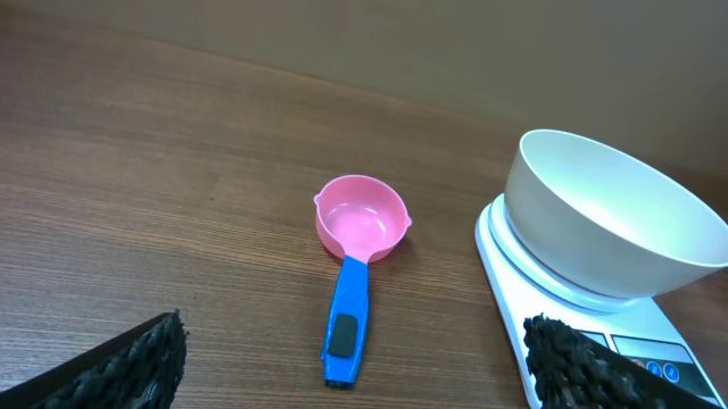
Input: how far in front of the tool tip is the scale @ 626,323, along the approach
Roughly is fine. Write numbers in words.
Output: fifteen centimetres
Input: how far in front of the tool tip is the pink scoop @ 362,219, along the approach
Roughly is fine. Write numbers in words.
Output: twenty-one centimetres
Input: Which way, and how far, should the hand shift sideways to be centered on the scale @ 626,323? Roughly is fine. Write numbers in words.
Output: right: twenty centimetres
